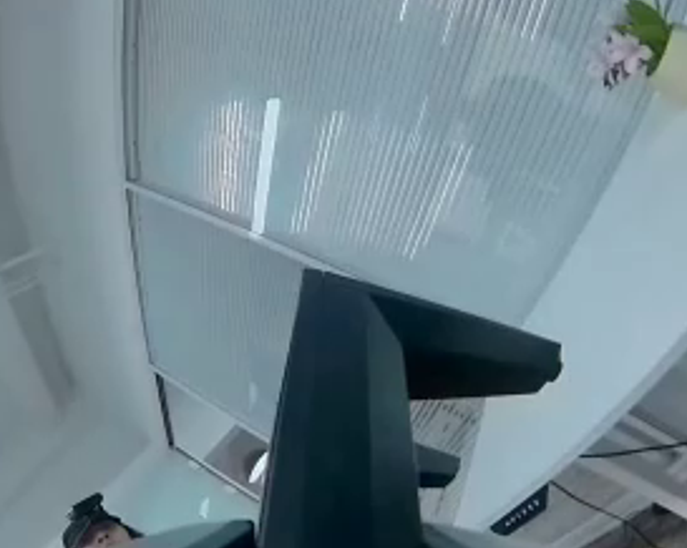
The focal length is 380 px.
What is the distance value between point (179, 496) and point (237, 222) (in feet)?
6.648

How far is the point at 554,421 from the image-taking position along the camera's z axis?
0.496m

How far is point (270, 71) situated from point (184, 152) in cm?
43.4

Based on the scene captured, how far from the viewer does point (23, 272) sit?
193.7 cm

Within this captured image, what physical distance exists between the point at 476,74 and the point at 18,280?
2.593 meters

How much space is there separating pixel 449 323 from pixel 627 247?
56.6cm

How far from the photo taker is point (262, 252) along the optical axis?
1.275 meters

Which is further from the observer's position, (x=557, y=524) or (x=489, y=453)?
(x=557, y=524)

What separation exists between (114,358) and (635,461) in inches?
100.09

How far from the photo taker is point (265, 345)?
1.455 metres

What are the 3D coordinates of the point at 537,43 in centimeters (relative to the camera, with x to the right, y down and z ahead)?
(42.1, -51.2, 75.4)

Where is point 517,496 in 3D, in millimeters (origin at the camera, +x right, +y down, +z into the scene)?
(256, 309, 463)

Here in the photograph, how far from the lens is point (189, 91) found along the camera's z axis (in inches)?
45.66

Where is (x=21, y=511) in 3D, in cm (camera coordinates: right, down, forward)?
(-234.0, 163.8, 185.1)

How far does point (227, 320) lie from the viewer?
1493 millimetres

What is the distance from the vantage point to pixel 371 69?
92.5cm

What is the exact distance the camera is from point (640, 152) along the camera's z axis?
646mm

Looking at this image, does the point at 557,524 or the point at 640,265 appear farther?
the point at 557,524

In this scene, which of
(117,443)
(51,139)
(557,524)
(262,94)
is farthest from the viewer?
(117,443)

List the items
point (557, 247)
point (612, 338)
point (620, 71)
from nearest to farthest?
point (612, 338), point (620, 71), point (557, 247)

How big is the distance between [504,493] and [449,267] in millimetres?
638

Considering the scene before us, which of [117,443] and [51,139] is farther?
[117,443]

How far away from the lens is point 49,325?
2.317m
